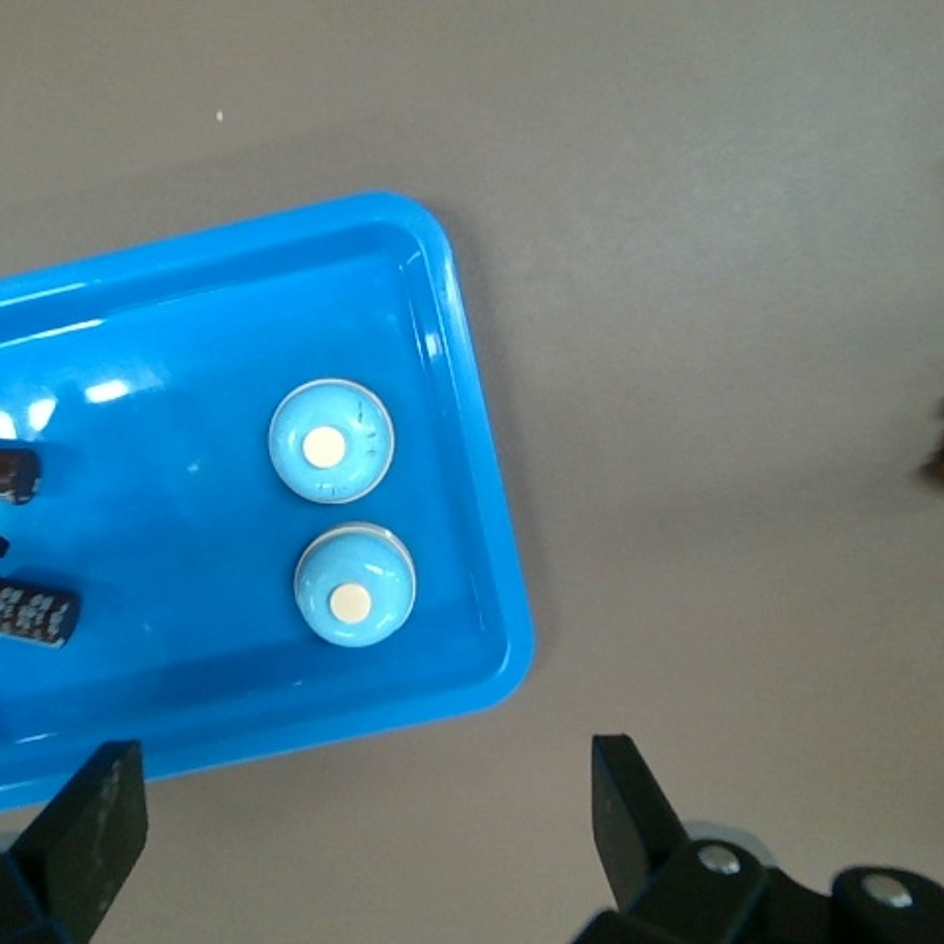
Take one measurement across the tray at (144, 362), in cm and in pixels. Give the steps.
Actual size ≈ 26.2 cm
Opposite edges: (108, 257), (225, 761)
Size in pixels = √((225 − 108)² + (761 − 257)²) = 517 px
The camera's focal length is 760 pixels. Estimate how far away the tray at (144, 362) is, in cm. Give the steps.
Depth = focal length × actual size / size in pixels = 760 × 26.2 / 517 = 38.5 cm
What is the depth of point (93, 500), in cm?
40.8
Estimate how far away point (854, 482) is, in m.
0.408
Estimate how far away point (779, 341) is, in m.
0.399
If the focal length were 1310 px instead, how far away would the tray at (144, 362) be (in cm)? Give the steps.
Depth = focal length × actual size / size in pixels = 1310 × 26.2 / 517 = 66.4 cm
